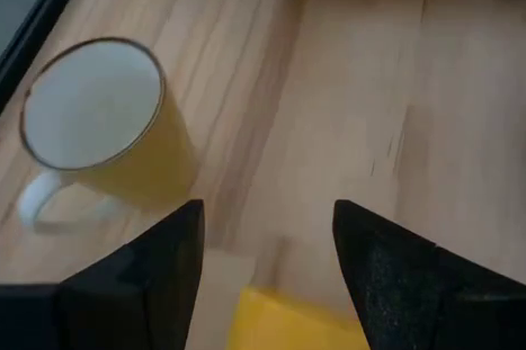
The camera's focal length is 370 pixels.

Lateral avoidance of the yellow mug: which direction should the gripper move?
right
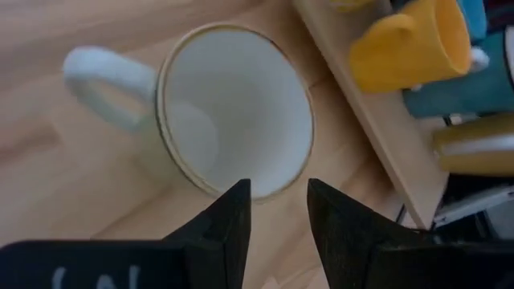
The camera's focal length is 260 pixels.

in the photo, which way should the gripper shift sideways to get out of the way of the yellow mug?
left
